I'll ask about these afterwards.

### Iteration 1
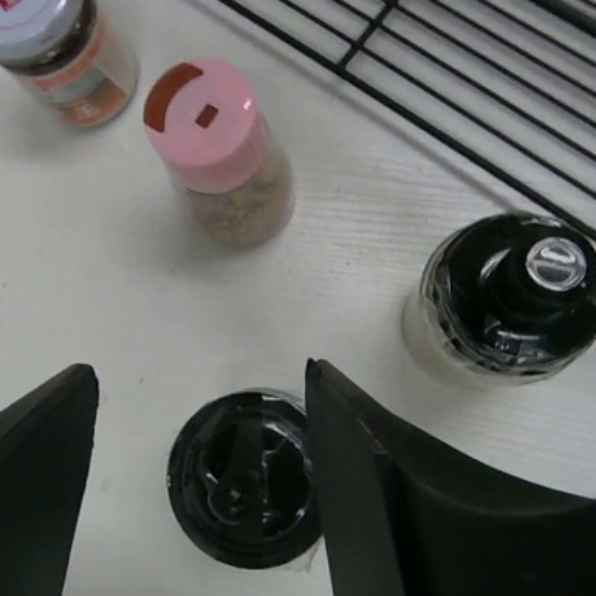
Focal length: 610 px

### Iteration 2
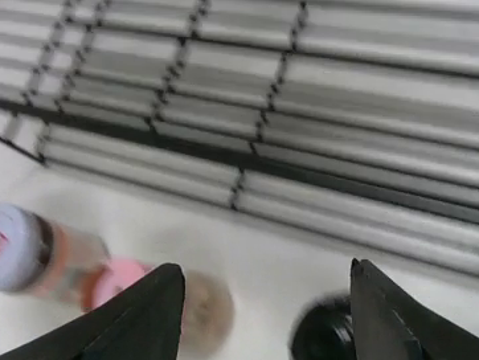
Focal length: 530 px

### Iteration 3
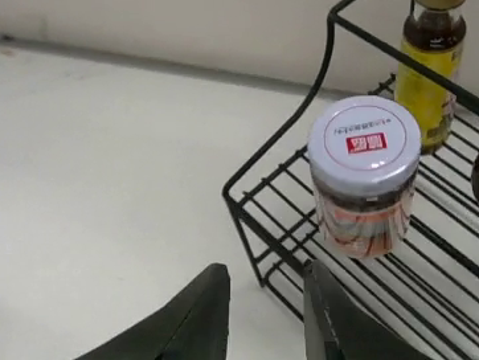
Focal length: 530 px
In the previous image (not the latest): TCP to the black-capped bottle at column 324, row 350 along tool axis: 0.9 inches
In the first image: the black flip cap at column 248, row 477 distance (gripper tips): 2.8 inches
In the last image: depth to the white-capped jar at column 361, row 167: 10.8 inches
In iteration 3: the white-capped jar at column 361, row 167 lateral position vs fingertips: 1.8 inches right
